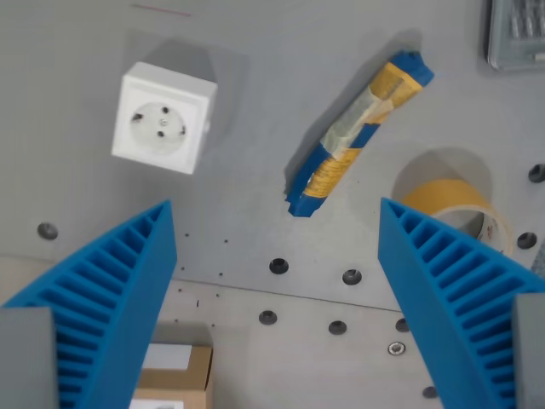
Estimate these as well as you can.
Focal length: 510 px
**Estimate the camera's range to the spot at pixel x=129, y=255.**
0.122 m

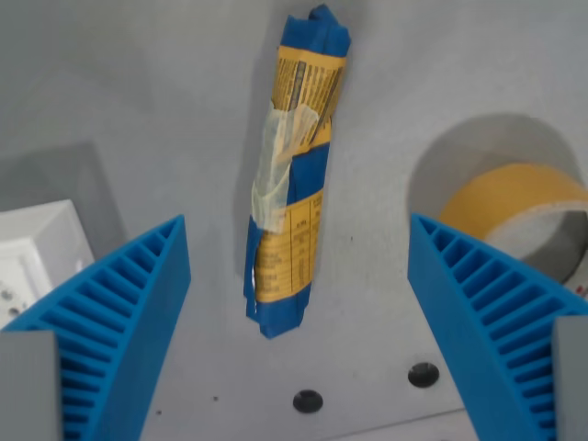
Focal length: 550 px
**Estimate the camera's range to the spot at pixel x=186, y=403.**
0.337 m

